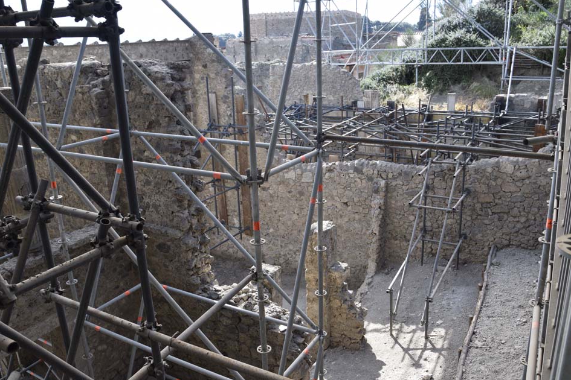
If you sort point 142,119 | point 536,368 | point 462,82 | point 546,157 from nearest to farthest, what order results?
1. point 536,368
2. point 546,157
3. point 142,119
4. point 462,82

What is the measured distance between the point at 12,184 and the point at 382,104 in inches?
538

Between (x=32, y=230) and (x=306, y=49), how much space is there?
25541 millimetres

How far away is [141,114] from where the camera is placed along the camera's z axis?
18.8 feet

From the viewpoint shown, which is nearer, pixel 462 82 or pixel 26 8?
pixel 26 8

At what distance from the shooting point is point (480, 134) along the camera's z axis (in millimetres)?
10373

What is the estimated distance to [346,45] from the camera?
125 ft

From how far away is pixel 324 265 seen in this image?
25.5 feet

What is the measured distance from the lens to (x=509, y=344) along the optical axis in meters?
6.29

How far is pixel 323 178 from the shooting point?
10455 mm

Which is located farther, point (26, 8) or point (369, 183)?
point (369, 183)

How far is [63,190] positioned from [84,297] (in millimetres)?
4605

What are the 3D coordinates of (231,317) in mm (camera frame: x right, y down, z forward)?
(-602, 1415, 5581)

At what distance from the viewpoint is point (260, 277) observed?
388 centimetres

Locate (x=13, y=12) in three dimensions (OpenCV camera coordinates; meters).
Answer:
(-1.55, -1.02, 2.87)

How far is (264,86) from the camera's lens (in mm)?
23925

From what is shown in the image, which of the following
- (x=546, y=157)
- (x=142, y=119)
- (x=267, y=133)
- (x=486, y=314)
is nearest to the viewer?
(x=546, y=157)

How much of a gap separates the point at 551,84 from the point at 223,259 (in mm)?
7675

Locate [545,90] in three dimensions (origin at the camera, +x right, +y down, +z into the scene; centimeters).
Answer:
(897, -343, 1721)

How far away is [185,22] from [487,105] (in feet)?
46.1

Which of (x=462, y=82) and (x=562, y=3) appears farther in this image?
(x=462, y=82)

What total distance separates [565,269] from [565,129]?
2.19 meters

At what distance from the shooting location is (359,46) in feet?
66.5
